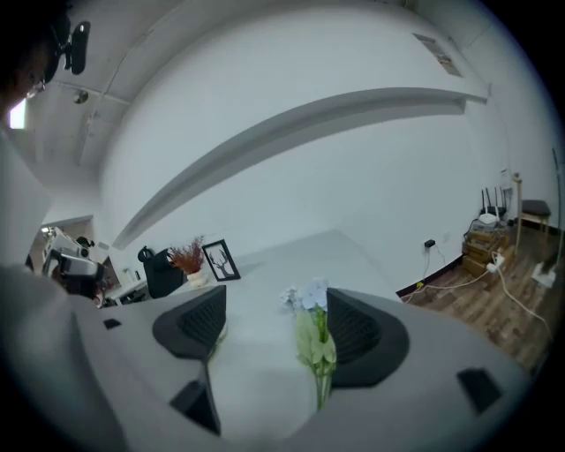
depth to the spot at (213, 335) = 6.3cm
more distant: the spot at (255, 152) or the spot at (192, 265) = the spot at (255, 152)
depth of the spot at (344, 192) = 74.4cm
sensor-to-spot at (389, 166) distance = 65.2cm
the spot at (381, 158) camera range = 65.5cm
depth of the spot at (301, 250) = 65.9cm
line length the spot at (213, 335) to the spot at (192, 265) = 69.7cm
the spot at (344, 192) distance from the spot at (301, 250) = 43.9cm
